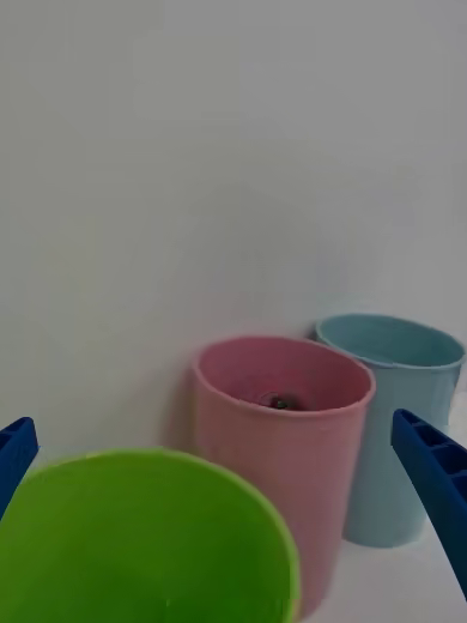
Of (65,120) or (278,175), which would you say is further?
(278,175)

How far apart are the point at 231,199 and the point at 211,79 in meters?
0.11

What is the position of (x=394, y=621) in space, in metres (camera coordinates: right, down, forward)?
(0.150, 0.289, 0.451)

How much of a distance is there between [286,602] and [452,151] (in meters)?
0.64

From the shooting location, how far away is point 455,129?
652 mm

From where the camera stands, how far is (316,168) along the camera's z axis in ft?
1.68

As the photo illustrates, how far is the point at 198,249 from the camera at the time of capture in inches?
17.45

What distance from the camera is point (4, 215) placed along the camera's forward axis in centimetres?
32.9

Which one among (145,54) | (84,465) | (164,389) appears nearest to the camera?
(84,465)

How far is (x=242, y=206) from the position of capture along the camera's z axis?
1.517 ft

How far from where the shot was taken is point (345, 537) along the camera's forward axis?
539mm

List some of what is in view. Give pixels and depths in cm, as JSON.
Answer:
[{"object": "light blue bin", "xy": [383, 484], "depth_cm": 50.5}, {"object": "pink bin", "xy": [281, 448], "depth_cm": 37.1}]

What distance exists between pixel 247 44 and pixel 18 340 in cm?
32.6

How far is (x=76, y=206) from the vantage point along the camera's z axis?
36.0 centimetres

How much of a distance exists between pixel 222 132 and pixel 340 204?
189 millimetres

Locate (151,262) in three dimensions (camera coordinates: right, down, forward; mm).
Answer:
(-73, -43, 416)

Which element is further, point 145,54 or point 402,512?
point 402,512

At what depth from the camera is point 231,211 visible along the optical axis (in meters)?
0.46
